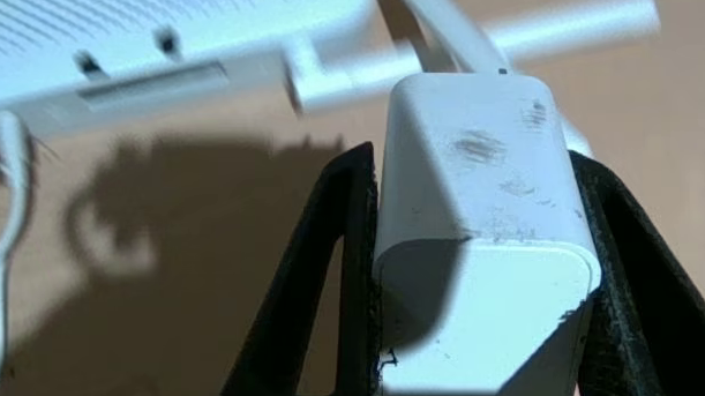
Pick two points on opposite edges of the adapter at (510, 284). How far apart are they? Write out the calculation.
Actual size: about 2.8 cm
Edge pixels: (379, 284), (599, 284)
Size in pixels = 599 - 379 = 220 px
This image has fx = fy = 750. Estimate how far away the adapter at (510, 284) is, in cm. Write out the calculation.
Distance from the camera = focal length * actual size / size in pixels = 750 * 2.8 / 220 = 9.5 cm
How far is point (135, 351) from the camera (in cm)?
28.7
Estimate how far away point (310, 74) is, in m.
0.296
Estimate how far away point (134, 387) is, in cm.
28.2
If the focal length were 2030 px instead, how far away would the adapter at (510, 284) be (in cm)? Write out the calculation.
Distance from the camera = focal length * actual size / size in pixels = 2030 * 2.8 / 220 = 25.8 cm
